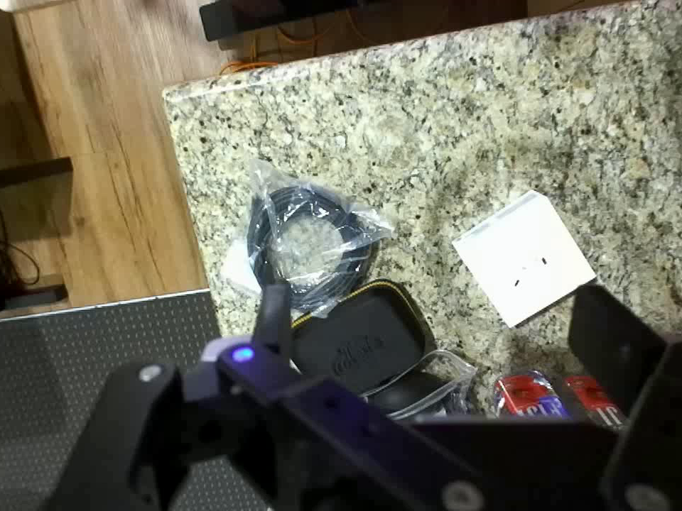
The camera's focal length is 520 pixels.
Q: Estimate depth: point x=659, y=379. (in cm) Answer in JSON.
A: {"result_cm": 10.2}
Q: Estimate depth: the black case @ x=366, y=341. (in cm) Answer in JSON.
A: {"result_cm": 53.6}
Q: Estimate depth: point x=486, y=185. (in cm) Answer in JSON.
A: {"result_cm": 54.4}
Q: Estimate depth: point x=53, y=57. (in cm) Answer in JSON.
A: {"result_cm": 137.0}
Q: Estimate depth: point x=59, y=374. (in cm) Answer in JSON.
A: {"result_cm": 164.2}
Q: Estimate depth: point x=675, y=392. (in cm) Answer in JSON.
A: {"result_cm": 9.6}
